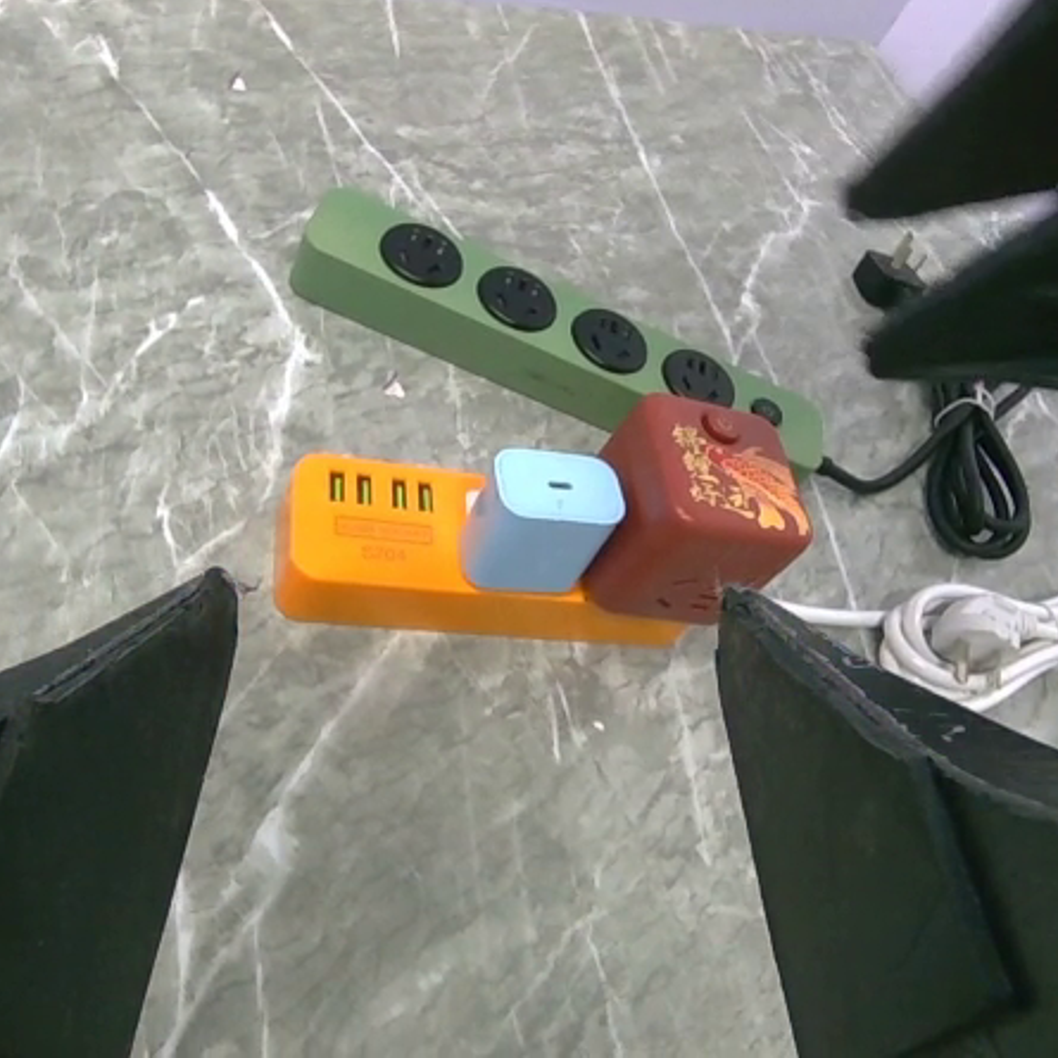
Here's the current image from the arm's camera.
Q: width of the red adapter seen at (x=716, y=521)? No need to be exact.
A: 59 mm
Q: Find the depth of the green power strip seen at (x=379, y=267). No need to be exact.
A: 384 mm
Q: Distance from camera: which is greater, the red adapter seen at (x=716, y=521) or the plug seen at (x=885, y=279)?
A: the plug
